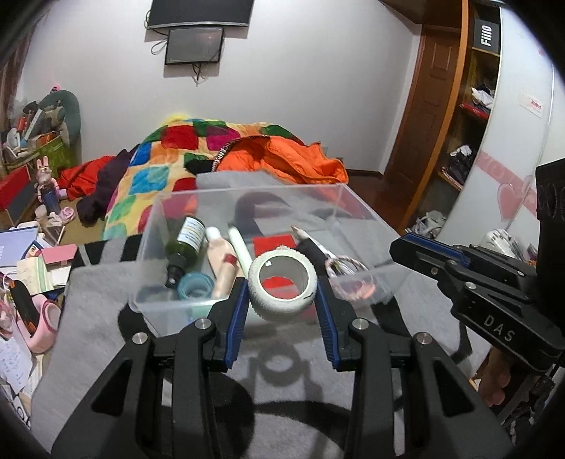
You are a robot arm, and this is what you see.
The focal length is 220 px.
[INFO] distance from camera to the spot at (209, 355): 6.5 centimeters
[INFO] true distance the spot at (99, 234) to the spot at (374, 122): 243.5 centimeters
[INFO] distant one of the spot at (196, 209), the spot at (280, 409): the spot at (196, 209)
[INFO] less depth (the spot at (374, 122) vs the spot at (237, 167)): the spot at (237, 167)
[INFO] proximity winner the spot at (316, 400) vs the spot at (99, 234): the spot at (316, 400)
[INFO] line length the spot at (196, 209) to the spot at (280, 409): 23.7 centimeters
